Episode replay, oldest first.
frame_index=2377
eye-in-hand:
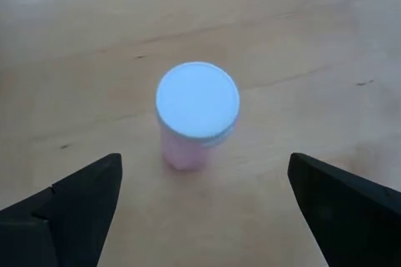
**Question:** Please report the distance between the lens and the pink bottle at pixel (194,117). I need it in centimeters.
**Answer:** 8.3

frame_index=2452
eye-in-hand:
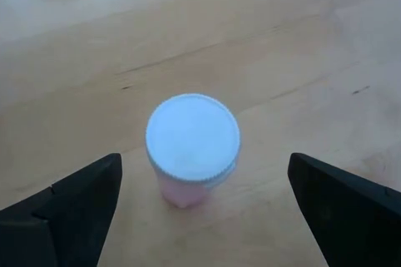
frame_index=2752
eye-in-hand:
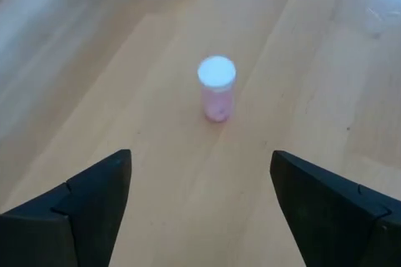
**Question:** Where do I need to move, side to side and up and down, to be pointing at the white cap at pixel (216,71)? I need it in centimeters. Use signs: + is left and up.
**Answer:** (-1.8, 2.3)

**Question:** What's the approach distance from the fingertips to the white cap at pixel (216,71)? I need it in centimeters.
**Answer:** 9.5

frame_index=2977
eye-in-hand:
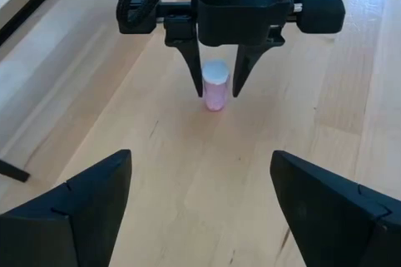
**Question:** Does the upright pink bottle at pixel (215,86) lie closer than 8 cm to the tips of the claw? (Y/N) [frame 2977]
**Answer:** N

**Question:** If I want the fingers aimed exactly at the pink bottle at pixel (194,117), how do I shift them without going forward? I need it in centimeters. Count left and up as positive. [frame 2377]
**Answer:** (0.4, 2.7)

